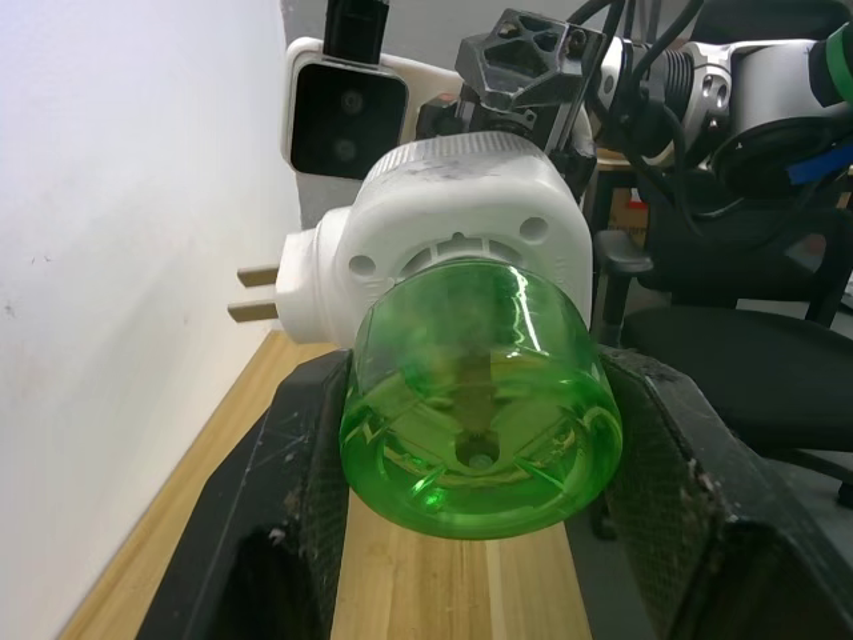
What distance separates the green bottle @ <481, 430> from the camera (centimeters)? Answer in JSON. Answer: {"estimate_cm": 7.7}
Planning a pinch grasp on the green bottle @ <481, 430>: how wide is it (centimeters)? Answer in JSON. Answer: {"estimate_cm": 4.0}
